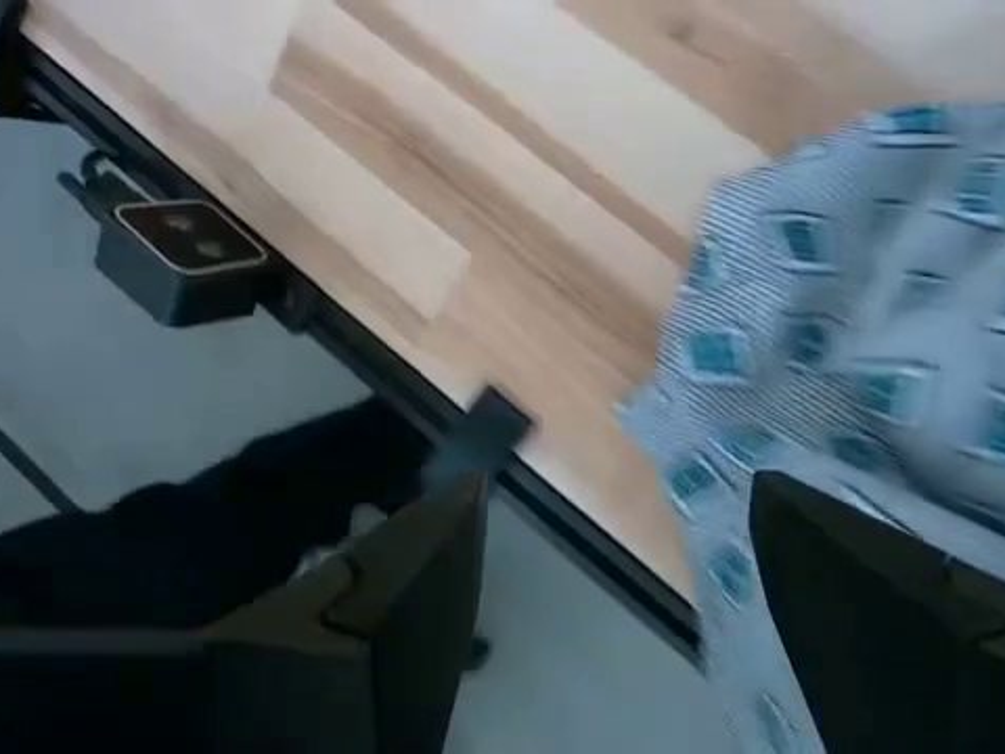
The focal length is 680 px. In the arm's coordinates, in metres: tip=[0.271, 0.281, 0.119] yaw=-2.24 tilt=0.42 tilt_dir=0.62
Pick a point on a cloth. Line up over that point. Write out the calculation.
Cloth: at (943, 327)
Where the gripper would land: (709, 389)
Error right in the picture ≈ 0.050 m
Error up in the picture ≈ 0.020 m
Picture right, in the arm's axes = (cos(yaw), sin(yaw)) = (cos(-2.24), sin(-2.24)) = (-0.620, -0.784)
Picture up, in the arm's axes = (-sin(yaw), cos(yaw)) = (0.784, -0.620)
Move = error right × picture right + error up × picture up = 0.050 × (-0.620, -0.784) + 0.020 × (0.784, -0.620) = (-0.015, -0.052) m
Goal = tip + move = (0.271, 0.281) + (-0.015, -0.052) = (0.256, 0.229) m
Distance to move = √((-0.015)² + (-0.052)²) = 0.054 m
Lined up already (within 0.02 m)? 0.054 ≥ 0.02, so no
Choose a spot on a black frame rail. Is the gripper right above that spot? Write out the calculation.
Black frame rail: at (59, 101)
Where the gripper would land: (709, 389)
Error right in the picture ≈ -0.319 m
Error up in the picture ≈ 0.093 m
Picture right, in the arm's axes = (cos(yaw), sin(yaw)) = (cos(-2.24), sin(-2.24)) = (-0.620, -0.784)
Picture up, in the arm's axes = (-sin(yaw), cos(yaw)) = (0.784, -0.620)
Move = error right × picture right + error up × picture up = -0.319 × (-0.620, -0.784) + 0.093 × (0.784, -0.620) = (0.271, 0.192) m
Goal = tip + move = (0.271, 0.281) + (0.271, 0.192) = (0.542, 0.473) m
Distance to move = √(0.271² + 0.192²) = 0.332 m
Lined up (within 0.02 m)? 0.332 ≥ 0.02, so no
